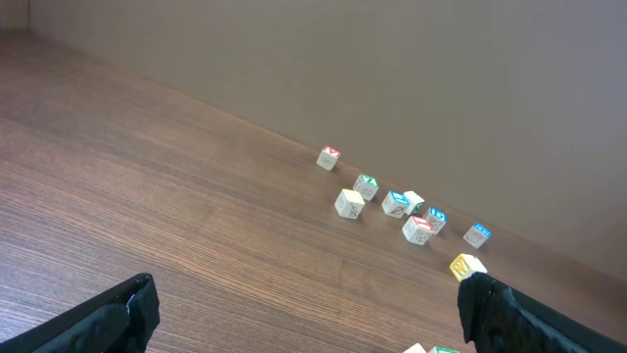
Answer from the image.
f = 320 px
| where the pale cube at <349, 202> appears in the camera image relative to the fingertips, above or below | above |
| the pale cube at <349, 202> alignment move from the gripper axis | right: 5.1 centimeters, down: 16.3 centimeters |
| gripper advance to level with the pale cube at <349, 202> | 32.7 centimeters |
